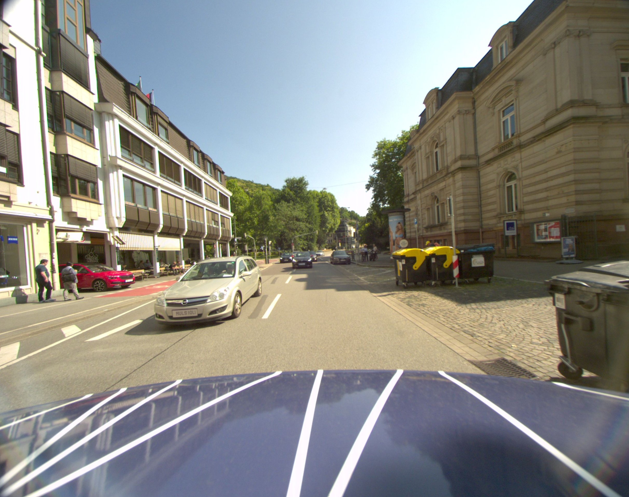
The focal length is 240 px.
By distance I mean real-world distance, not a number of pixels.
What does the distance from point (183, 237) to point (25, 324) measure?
700 inches

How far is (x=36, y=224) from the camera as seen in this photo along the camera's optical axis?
10933mm

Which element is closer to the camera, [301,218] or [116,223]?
[116,223]

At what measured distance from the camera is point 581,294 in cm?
231

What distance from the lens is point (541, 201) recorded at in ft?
40.9

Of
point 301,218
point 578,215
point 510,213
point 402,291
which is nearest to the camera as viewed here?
point 402,291

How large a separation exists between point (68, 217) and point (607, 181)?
88.8ft

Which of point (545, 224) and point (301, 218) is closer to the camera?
point (545, 224)

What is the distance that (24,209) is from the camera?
1045 centimetres

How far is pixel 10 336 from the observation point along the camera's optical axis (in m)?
6.07

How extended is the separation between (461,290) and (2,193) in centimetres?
1774

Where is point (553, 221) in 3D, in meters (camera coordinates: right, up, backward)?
(12.33, 1.38, -11.80)

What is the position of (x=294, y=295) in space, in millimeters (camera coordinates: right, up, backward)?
(-759, -1797, -9040)

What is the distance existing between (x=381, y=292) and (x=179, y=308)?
6.56 metres

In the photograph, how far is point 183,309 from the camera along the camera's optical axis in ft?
16.0

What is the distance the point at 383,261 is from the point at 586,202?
1420 cm

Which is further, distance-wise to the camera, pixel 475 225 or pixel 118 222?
pixel 475 225

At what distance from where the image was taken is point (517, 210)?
14459 mm

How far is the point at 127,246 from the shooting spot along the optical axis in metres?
16.7

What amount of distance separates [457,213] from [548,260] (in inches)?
275

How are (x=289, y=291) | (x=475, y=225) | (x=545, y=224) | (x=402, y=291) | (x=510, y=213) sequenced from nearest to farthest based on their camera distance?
(x=402, y=291) → (x=289, y=291) → (x=545, y=224) → (x=510, y=213) → (x=475, y=225)

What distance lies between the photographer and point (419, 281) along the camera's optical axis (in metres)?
8.31

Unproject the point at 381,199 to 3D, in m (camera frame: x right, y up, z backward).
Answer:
(12.04, 8.76, -41.86)
